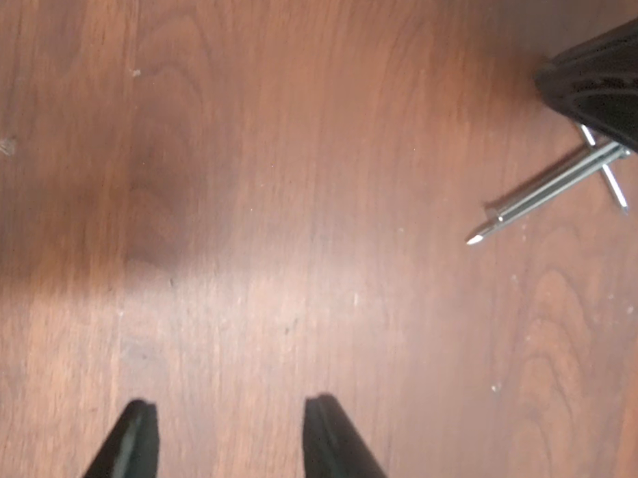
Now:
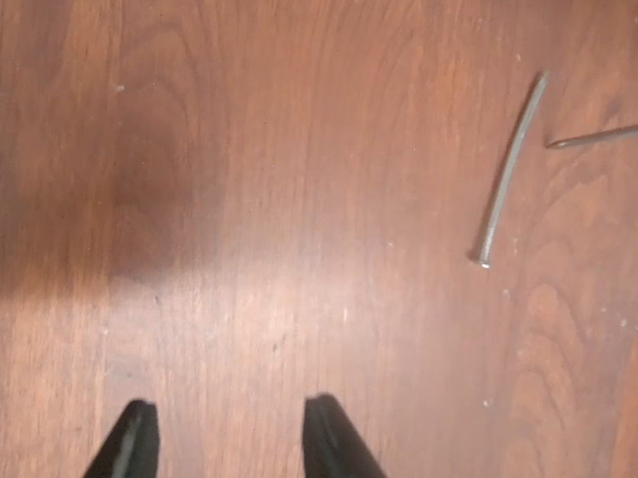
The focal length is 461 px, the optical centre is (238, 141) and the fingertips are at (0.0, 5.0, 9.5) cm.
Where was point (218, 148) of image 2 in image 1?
[231, 133]
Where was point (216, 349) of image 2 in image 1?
[229, 332]
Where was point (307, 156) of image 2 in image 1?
[319, 142]
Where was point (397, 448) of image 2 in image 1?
[407, 433]
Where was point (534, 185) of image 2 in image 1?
[542, 171]
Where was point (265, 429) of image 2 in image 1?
[277, 412]
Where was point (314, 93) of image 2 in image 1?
[326, 79]
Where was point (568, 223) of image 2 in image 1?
[576, 210]
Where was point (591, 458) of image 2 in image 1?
[597, 444]
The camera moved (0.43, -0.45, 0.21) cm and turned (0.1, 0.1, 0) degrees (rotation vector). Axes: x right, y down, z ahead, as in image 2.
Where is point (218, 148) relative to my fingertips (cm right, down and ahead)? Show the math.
In image 1: (231, 133)
Lens distortion: small
Without the rotation = (231, 133) rotated by (-0.1, -0.1, 0) degrees = (230, 134)
Parallax in y = 134 - 148 = -14 px
Pixels from centre = 134 - 141 = -7 px
Depth = (focal length * move down - pixels from centre * move ahead) / parallax = (461 * (-0.45) - (-7) * 0.21) / (-14) = (-207.45 - (-1.47)) / (-14) = -205.98 / (-14) = 14.7 cm
Right of the camera = (x - centre x) * depth / focal length = (218 - 238) * 14.7 / 461 = -0.6 cm
Down from the camera = (y - centre y) * depth / focal length = (148 - 141) * 14.7 / 461 = 0.2 cm
Offset = (right, down, depth) - fingertips = (-0.6, 0.2, 14.7) - (0.0, 5.0, 9.5) = (-0.6, -4.8, 5.2) cm
If I closed now, would that point be between the fingertips? no
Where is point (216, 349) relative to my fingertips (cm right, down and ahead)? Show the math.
In image 1: (229, 332)
Lens distortion: small, but non-square pixels can throw off triangulation
Estimated depth ≈ 15.8 cm
Right of the camera ≈ -0.7 cm
Down from the camera ≈ 6.7 cm
Offset = (right, down, depth) - fingertips = (-0.7, 6.7, 15.8) - (0.0, 5.0, 9.5) = (-0.7, 1.7, 6.3) cm
If I closed now, would that point be between the fingertips? no
